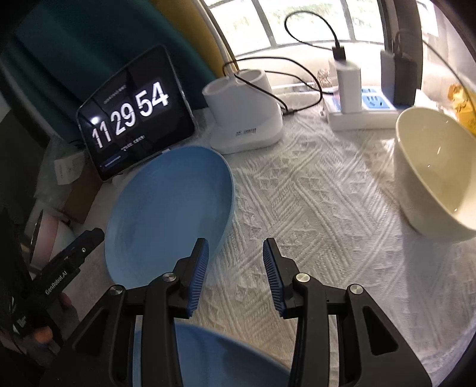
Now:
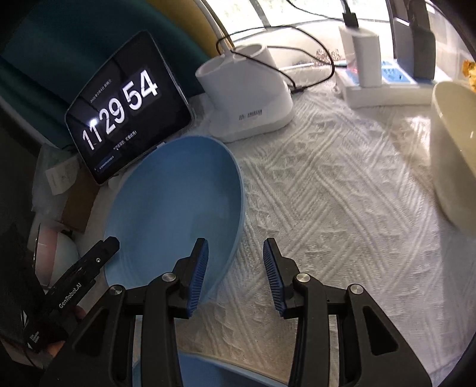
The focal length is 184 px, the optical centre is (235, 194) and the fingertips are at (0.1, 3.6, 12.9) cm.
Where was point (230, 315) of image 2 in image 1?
[216, 296]
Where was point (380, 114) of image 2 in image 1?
[358, 136]
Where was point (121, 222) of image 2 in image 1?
[122, 218]
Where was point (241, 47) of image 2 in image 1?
[244, 71]
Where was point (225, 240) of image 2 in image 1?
[216, 235]
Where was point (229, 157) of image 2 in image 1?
[225, 167]
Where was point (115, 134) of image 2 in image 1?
[123, 136]
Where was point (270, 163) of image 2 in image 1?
[258, 174]
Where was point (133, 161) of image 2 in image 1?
[138, 162]
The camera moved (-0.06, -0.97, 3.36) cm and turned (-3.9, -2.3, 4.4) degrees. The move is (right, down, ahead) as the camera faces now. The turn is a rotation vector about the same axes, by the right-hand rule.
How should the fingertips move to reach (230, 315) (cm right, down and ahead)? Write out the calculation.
Same point in image 1: (216, 296)
Lens distortion: too large to triangulate
Depth ≈ 11.3 cm
Right of the camera ≈ -0.4 cm
Down from the camera ≈ 8.8 cm
From the fingertips = (right, down, depth) - fingertips = (-0.4, 8.8, 11.3) - (0.1, 3.6, 12.9) = (-0.5, 5.2, -1.6) cm
Between the fingers? no
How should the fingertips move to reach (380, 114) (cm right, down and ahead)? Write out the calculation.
Same point in image 1: (358, 136)
Lens distortion: too large to triangulate
Depth ≈ 12.6 cm
Right of the camera ≈ 14.4 cm
Down from the camera ≈ -8.0 cm
From the fingertips = (right, down, depth) - fingertips = (14.4, -8.0, 12.6) - (0.1, 3.6, 12.9) = (14.3, -11.6, -0.3) cm
Between the fingers? no
